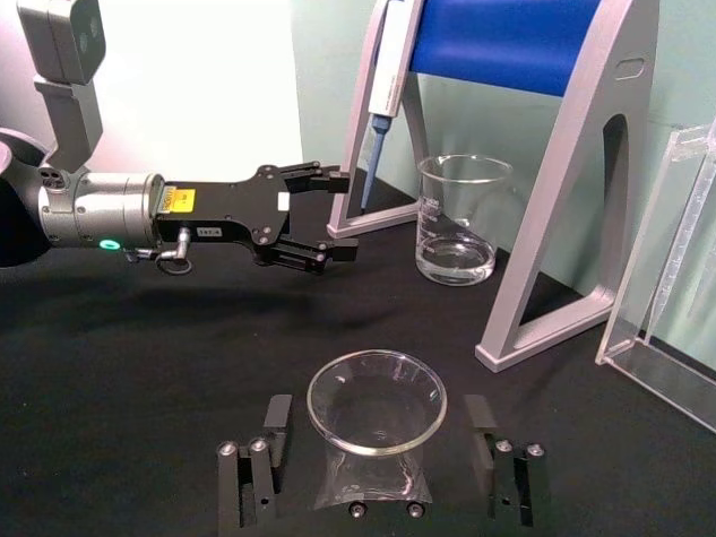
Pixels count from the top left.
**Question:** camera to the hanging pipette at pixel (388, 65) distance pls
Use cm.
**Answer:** 43.0 centimetres.

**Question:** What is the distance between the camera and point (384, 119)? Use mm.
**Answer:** 446 millimetres.

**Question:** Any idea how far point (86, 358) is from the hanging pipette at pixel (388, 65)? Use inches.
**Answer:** 15.1 inches.

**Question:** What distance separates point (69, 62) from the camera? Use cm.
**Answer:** 22.7 centimetres.

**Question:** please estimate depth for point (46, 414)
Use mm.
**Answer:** 328 millimetres.

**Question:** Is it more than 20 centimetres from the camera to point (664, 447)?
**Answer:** Yes.

